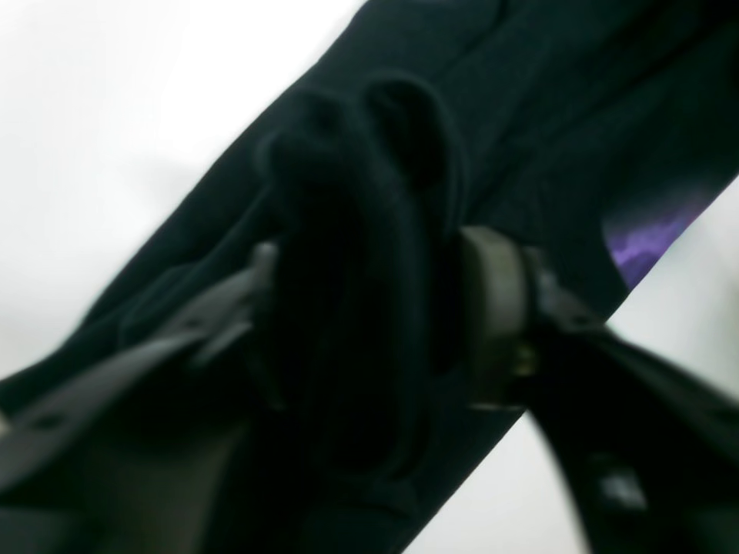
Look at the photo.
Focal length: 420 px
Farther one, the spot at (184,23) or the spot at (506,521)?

the spot at (506,521)

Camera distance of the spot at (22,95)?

6.5 in

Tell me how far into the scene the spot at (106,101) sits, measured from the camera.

6.6 in

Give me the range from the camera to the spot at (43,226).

6.6 in

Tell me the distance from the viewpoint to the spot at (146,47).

6.5 in

